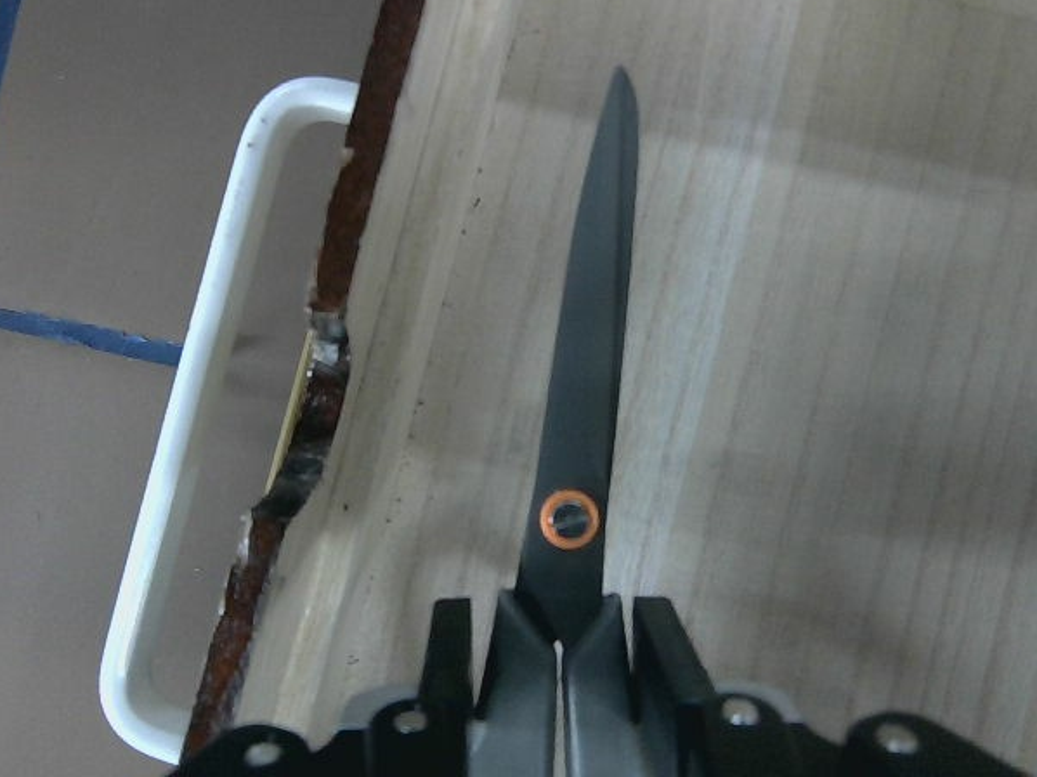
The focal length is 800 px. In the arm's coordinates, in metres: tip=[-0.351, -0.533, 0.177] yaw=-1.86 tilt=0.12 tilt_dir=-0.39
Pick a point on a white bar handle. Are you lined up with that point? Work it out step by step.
White bar handle: at (146, 720)
Spot straight below the gripper: (550, 651)
Error right in the picture ≈ -0.094 m
Error up in the picture ≈ -0.025 m
Picture right, in the arm's axes = (cos(yaw), sin(yaw)) = (cos(-1.86), sin(-1.86)) = (-0.285, -0.958)
Picture up, in the arm's axes = (-sin(yaw), cos(yaw)) = (0.958, -0.285)
Move = error right · picture right + error up · picture up = -0.094 · (-0.285, -0.958) + (-0.025) · (0.958, -0.285) = (0.003, 0.097) m
Target = tip + move = (-0.351, -0.533) + (0.003, 0.097) = (-0.348, -0.436) m
Distance to move = √(0.003² + 0.097²) = 0.097 m
Lined up (within 0.02 m)? 0.097 ≥ 0.02, so no
